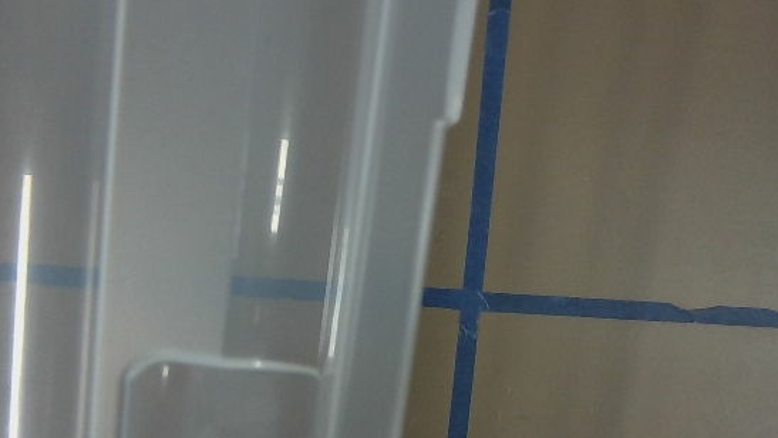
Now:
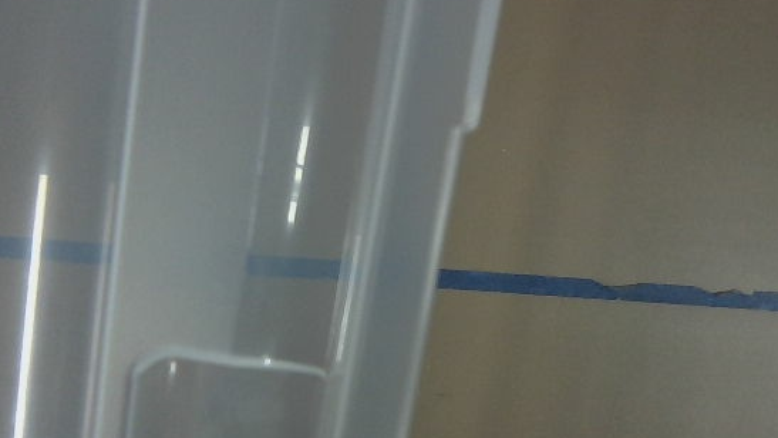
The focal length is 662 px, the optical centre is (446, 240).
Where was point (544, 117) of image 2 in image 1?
[625, 146]
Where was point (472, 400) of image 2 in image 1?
[552, 421]
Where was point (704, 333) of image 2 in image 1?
[777, 354]
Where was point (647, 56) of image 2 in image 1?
[726, 86]
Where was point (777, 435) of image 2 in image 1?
out of view
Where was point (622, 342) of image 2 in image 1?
[697, 363]
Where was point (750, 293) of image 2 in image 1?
out of view
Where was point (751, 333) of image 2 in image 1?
out of view
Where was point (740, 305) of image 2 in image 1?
out of view
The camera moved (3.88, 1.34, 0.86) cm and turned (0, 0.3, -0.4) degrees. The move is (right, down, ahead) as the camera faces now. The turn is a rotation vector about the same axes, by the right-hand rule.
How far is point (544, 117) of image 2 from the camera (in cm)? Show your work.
In image 1: (625, 146)
Lens distortion: small
Without the rotation = (625, 146) rotated by (0, -0.3, 0.4) degrees = (622, 147)
Disparity in x = 622 - 544 = 78 px
Pixels from centre = 622 - 446 = 176 px
Depth = (focal length · move right - pixels from centre · move ahead) / disparity = (662 · 3.88 - 176 · 0.86) / 78 = (2568.56 - 151.36) / 78 = 2417.2 / 78 = 31.0 cm
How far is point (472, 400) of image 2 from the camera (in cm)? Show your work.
In image 1: (552, 421)
Lens distortion: small
Without the rotation = (552, 421) rotated by (0, -0.3, 0.4) degrees = (547, 422)
Disparity in x = 547 - 472 = 75 px
Pixels from centre = 547 - 446 = 101 px
Depth = (focal length · move right - pixels from centre · move ahead) / disparity = (662 · 3.88 - 101 · 0.86) / 75 = (2568.56 - 86.86) / 75 = 2481.7 / 75 = 33.1 cm
